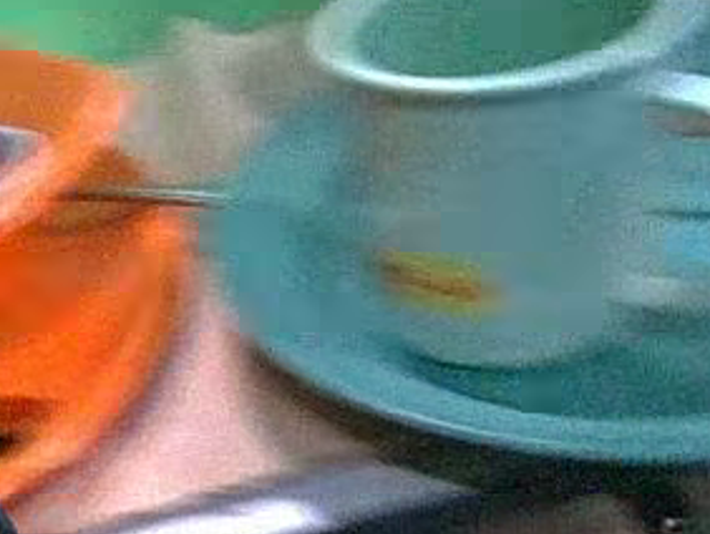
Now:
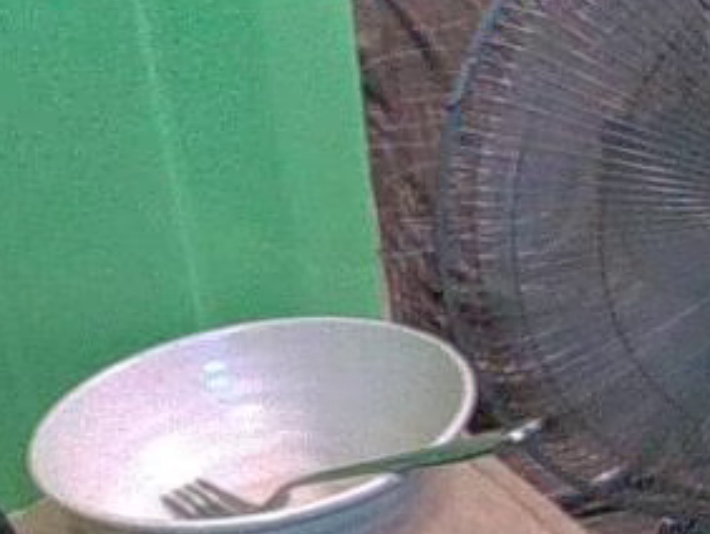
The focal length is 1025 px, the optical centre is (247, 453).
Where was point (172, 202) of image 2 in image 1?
out of view
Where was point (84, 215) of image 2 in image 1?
out of view
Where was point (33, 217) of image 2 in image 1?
out of view
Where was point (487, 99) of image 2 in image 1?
out of view
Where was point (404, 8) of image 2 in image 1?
out of view
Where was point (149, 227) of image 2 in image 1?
out of view
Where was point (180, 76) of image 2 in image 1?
out of view
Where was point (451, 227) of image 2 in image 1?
out of view
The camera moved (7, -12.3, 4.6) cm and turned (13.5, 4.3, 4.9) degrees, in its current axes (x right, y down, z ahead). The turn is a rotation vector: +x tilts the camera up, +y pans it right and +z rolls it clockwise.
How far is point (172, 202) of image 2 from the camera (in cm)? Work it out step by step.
Same point in image 1: out of view, so can't triangulate
Estimated depth ≈ 41.9 cm
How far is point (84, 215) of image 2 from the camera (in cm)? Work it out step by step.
Same point in image 1: out of view, so can't triangulate
Estimated depth ≈ 41.3 cm
